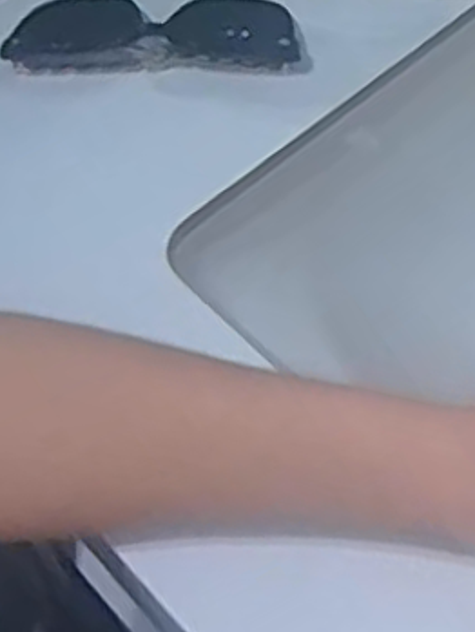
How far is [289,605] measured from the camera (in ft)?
1.254

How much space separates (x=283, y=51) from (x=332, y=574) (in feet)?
0.834

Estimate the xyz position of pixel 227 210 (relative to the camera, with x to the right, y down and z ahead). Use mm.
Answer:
(-4, -51, 495)

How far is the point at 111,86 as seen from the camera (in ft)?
1.728

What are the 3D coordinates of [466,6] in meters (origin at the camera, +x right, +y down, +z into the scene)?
(0.120, -0.164, 0.524)

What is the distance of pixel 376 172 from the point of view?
0.540 m

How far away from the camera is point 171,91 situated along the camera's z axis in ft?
1.726

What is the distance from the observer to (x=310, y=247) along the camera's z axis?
53.7 centimetres

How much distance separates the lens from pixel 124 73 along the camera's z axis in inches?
20.61

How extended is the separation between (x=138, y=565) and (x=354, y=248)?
0.765 ft

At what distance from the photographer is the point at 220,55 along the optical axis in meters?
0.523

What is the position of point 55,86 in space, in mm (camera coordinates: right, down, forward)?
(-91, -118, 532)

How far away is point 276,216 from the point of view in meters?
0.514

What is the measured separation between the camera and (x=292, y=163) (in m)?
0.504
